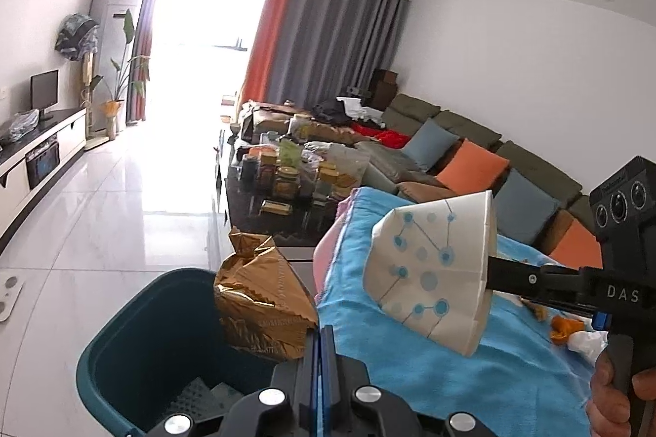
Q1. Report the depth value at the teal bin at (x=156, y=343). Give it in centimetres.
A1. approximately 27.1 cm

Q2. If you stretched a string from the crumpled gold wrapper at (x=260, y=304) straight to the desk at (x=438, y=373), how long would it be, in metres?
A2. approximately 0.151 m

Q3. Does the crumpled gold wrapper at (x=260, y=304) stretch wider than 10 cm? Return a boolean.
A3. false

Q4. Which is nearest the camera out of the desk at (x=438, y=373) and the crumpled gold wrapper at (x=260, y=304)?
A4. the crumpled gold wrapper

